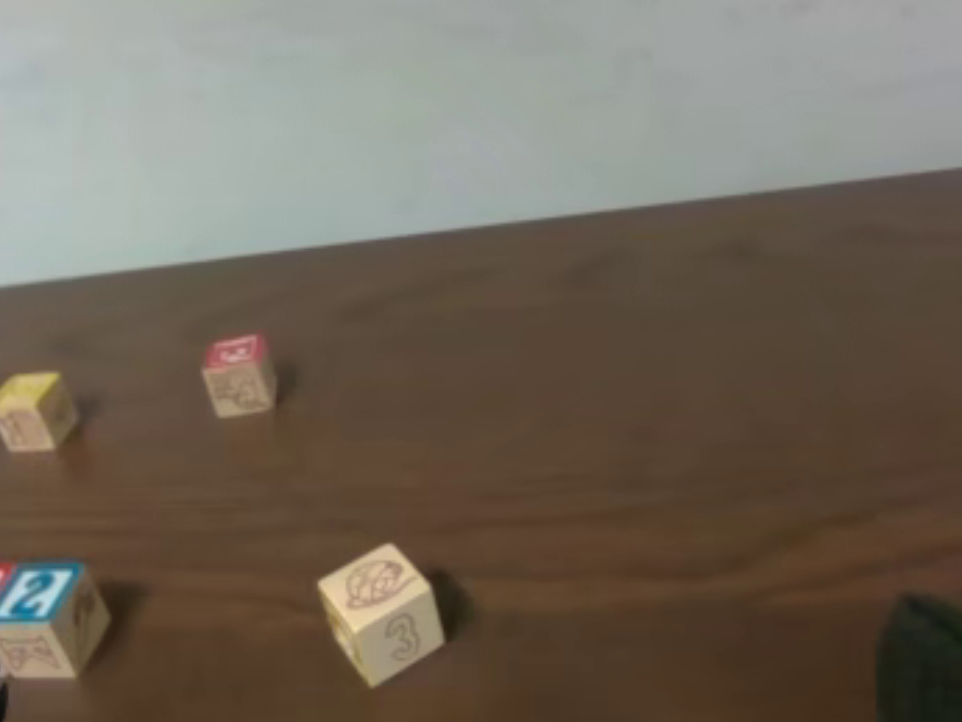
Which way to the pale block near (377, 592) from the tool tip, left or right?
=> left
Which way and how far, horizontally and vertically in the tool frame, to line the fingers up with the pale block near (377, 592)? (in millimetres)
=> 16 left, 132 down
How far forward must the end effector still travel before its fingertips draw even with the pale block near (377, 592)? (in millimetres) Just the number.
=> 168
